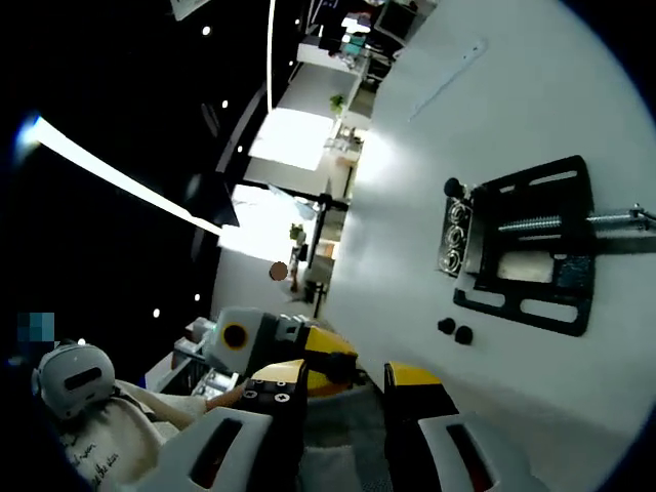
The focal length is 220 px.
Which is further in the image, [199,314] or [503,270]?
[199,314]

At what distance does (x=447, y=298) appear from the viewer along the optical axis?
237 mm

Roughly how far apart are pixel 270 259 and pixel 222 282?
1.19m

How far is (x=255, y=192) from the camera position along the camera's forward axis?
14.052 ft

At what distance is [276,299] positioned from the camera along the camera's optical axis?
4279 millimetres

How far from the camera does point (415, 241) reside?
34.2cm

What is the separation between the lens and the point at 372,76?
285.1cm

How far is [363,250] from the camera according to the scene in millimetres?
580

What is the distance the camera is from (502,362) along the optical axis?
137 mm

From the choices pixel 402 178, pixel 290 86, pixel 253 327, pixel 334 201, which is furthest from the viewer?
pixel 290 86

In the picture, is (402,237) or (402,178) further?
(402,178)

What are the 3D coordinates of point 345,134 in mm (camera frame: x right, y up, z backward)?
(135, 2869, -4334)

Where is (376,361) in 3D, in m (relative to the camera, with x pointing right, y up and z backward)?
(0.065, -0.177, -0.352)

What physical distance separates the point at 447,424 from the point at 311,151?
5.44 metres

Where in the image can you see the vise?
(534, 255)

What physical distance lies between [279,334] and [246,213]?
4.63 m

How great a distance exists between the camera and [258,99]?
385.7 centimetres

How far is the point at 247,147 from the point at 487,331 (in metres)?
5.67
